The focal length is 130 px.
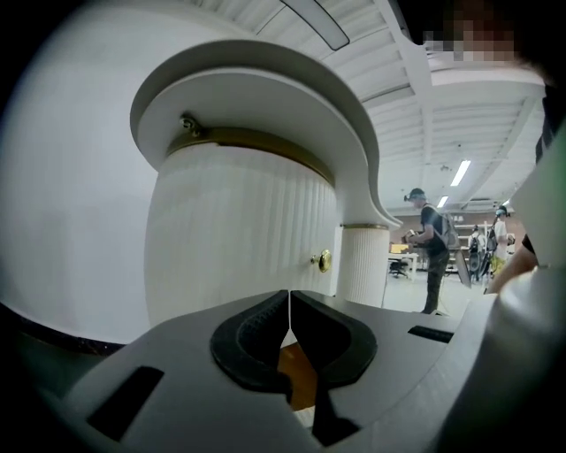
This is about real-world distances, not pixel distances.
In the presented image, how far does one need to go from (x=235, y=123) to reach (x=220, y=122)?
1.9cm

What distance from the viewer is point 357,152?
0.158 metres

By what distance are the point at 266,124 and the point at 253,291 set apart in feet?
0.600

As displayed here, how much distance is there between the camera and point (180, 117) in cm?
10.9

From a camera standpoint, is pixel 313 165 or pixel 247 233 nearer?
pixel 247 233

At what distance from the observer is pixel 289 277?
0.140m

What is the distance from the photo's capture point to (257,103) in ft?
0.340

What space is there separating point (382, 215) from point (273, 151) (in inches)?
21.21

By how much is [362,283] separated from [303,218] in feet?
2.296

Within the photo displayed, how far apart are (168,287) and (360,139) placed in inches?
11.78

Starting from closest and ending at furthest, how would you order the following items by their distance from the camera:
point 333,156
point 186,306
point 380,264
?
point 186,306, point 333,156, point 380,264

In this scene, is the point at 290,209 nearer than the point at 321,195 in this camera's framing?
Yes

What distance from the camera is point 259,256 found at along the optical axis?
0.126m

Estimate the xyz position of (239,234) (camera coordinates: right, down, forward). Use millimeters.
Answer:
(-43, 9, 122)

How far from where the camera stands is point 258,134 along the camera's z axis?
0.141m

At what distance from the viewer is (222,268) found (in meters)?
0.118

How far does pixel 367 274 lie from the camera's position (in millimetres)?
633

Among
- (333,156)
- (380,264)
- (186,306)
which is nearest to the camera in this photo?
(186,306)

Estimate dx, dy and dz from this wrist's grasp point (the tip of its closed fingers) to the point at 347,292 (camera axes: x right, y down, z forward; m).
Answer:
(0.343, 0.332, 0.563)

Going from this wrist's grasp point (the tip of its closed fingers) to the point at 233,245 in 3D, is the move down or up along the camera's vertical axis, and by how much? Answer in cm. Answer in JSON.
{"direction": "up", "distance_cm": 3.4}

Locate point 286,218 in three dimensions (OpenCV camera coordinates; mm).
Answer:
(2, -6, 145)

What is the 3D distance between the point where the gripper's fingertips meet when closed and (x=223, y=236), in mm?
80

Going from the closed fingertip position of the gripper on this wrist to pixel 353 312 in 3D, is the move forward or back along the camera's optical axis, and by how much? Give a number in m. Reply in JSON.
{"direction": "back", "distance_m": 0.048}

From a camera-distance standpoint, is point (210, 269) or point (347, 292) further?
point (347, 292)

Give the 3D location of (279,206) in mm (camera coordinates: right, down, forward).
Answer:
(-7, -19, 141)

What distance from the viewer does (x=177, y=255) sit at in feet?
0.390

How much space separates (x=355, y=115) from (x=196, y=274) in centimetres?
24.1
